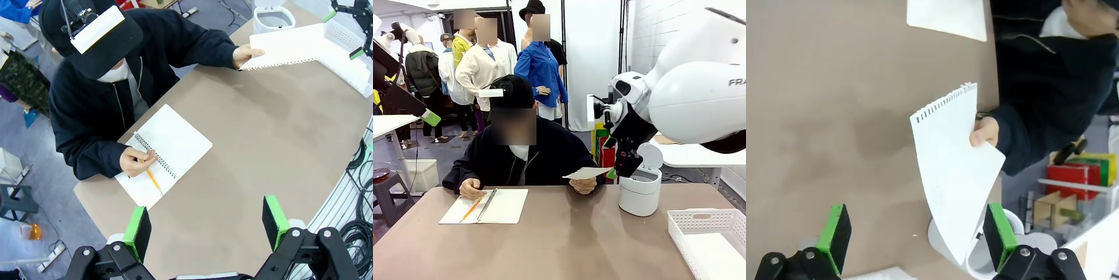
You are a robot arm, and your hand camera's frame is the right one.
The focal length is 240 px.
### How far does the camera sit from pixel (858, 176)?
41.3 cm

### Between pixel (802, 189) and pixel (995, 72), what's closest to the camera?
pixel (802, 189)

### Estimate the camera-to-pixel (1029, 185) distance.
198.4 cm

